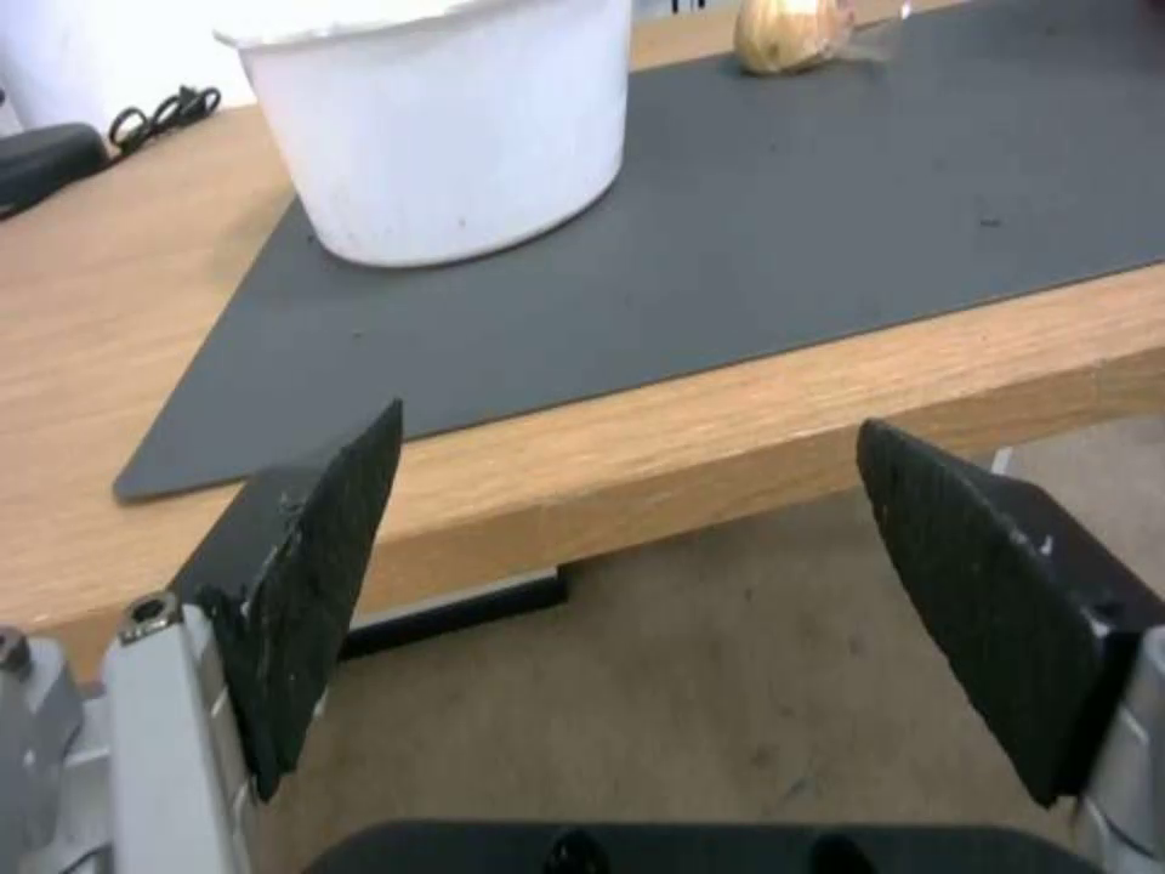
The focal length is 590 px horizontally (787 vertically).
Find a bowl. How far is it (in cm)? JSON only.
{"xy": [443, 134], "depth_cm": 25.7}
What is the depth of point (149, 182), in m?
0.50
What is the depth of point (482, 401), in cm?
22.0
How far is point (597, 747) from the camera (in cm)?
100.1
